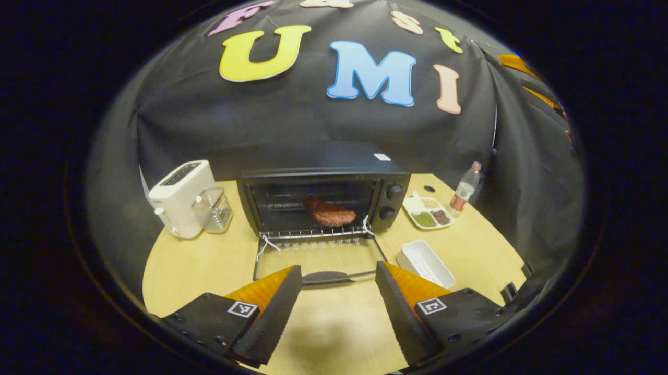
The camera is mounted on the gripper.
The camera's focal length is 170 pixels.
1. what is distance between the bottle at 466,190 and the black electric oven at 323,172
Use cm. Tell me briefly.
About 45.3 centimetres apart.
2. Which is further off, the spot at pixel 278,232 or the spot at pixel 332,308? Answer in a sentence.
The spot at pixel 278,232 is more distant.
3. Distance between the empty white tray at 425,263 and the seasoning plate at 428,213 please
Use cm. Answer in a sentence.
I'd say 21.5 centimetres.
4. What's the length of the vector from the spot at pixel 332,308 to the spot at pixel 219,279 in cm? Tell me briefly.
Close to 25.3 centimetres.
5. How much depth separates the empty white tray at 425,263 from the bottle at 466,190 in cm? Tell me briefly.
Around 9.3 centimetres deeper.
